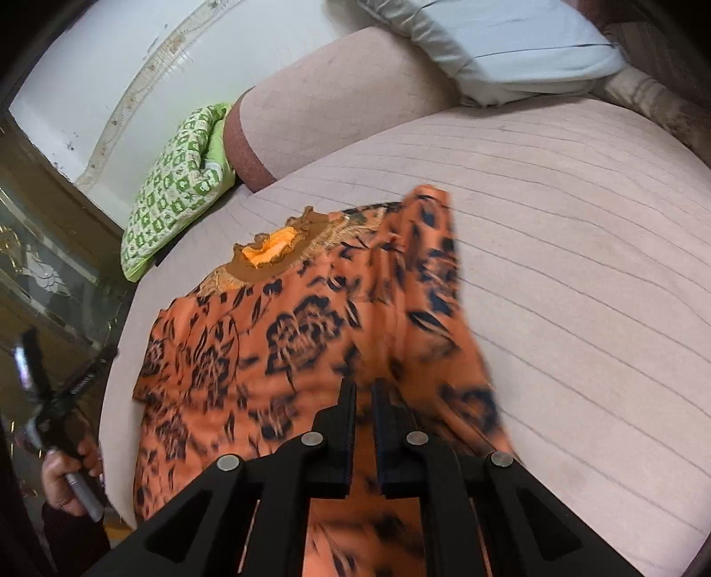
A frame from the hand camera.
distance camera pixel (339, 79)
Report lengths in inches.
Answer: 14.2
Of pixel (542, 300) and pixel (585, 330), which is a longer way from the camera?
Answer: pixel (542, 300)
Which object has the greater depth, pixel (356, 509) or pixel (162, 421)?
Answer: pixel (162, 421)
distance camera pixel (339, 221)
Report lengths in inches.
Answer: 11.3
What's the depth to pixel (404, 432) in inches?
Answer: 3.2
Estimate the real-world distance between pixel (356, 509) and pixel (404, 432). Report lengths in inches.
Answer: 3.8
